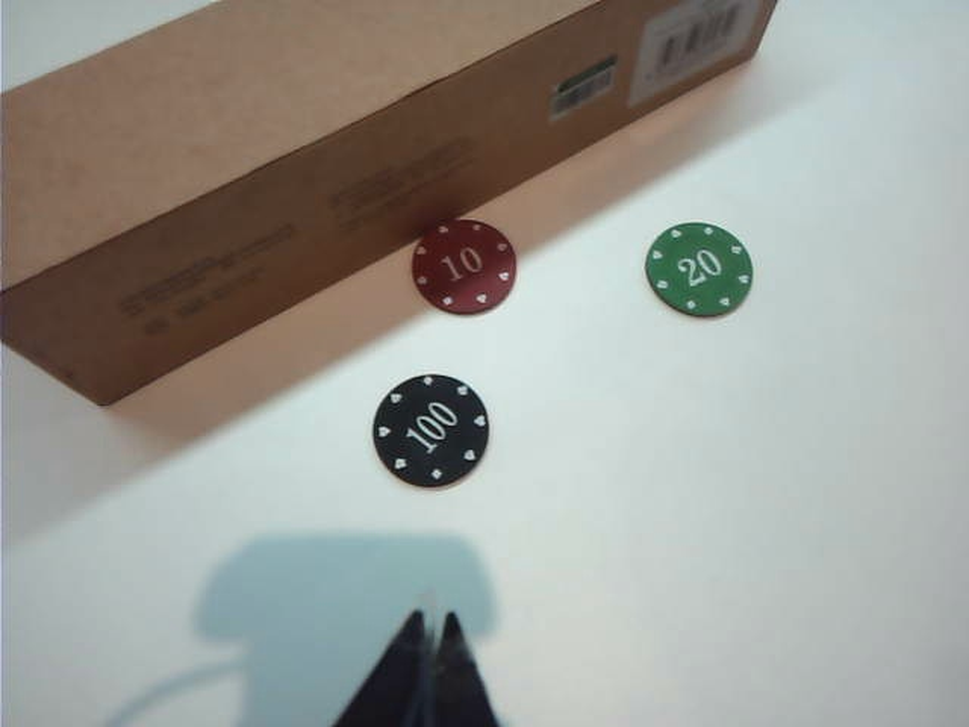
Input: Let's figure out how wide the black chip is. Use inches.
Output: around 1.5 inches
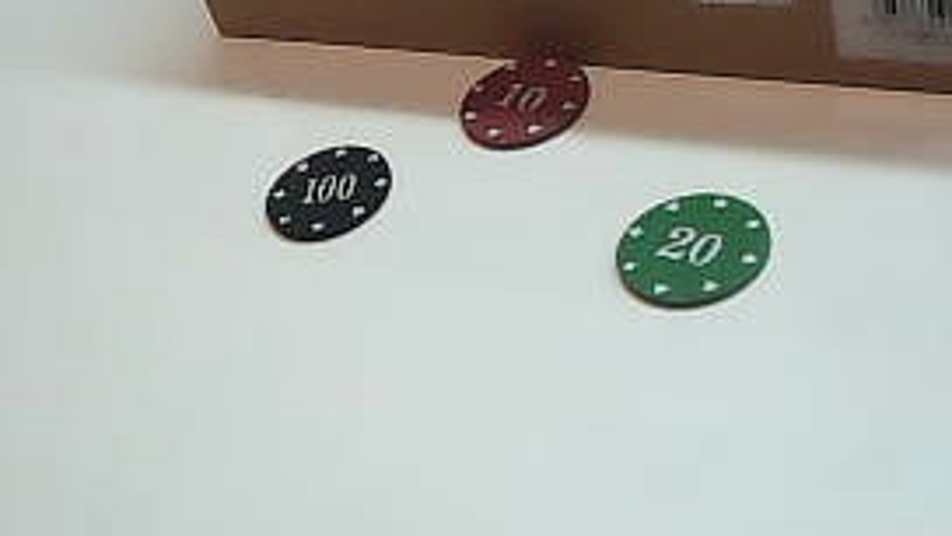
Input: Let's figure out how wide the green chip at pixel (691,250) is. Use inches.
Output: around 1.5 inches
